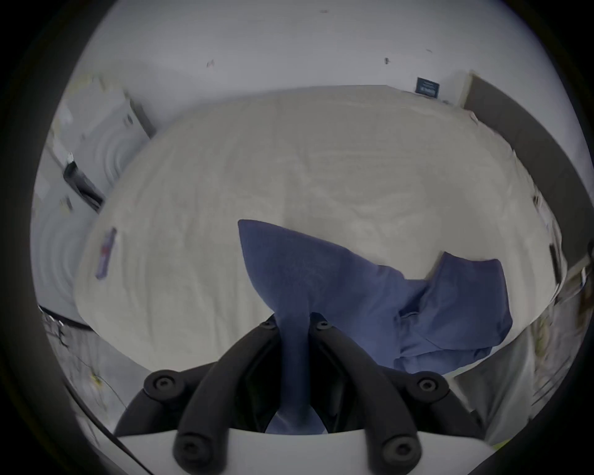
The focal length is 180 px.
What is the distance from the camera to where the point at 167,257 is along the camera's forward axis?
30.3 centimetres

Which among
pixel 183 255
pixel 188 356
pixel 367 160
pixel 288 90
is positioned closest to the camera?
pixel 188 356

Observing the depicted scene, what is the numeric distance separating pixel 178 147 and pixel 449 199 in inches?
35.83

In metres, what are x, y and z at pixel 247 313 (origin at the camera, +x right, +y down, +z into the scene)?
(-0.075, 0.111, 0.236)

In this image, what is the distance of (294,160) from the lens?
1.205ft

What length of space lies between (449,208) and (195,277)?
0.506 meters

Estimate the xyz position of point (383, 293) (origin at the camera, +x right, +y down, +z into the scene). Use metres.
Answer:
(0.118, 0.076, 0.216)

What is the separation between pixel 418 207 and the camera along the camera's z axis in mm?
276

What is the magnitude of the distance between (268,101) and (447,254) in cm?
85.4

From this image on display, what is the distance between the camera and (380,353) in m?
0.188

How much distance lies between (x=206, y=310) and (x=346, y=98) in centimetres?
83.4

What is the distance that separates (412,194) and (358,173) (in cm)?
11.8

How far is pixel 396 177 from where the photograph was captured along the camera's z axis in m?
0.313

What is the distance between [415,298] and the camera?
213mm

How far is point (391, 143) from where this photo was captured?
1.199ft

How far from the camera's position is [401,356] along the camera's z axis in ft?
0.605

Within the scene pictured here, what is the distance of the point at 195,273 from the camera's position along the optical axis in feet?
0.910

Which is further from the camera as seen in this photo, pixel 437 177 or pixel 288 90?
pixel 288 90

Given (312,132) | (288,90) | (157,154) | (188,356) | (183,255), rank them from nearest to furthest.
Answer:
1. (188,356)
2. (183,255)
3. (312,132)
4. (157,154)
5. (288,90)

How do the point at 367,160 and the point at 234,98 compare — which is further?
the point at 234,98

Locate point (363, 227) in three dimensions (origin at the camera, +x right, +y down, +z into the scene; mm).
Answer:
(108, -18, 273)

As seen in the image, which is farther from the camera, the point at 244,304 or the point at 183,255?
the point at 183,255

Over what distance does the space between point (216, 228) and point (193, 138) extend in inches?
21.53
